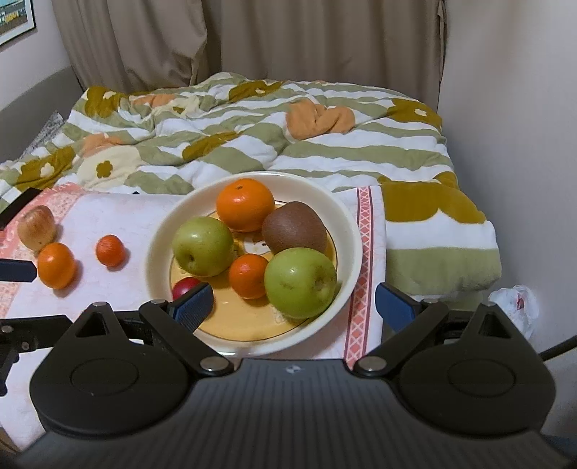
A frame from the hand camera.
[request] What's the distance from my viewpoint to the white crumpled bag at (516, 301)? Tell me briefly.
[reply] 43.0 centimetres, roughly.
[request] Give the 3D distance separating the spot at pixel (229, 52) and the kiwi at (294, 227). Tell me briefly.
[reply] Approximately 132.9 centimetres.
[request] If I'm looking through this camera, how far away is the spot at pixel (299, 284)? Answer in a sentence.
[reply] Its depth is about 18.1 centimetres.
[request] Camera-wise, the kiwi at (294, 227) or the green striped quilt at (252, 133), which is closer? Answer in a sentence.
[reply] It's the kiwi.
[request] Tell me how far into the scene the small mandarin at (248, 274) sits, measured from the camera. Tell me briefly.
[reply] 20.7 centimetres, roughly.
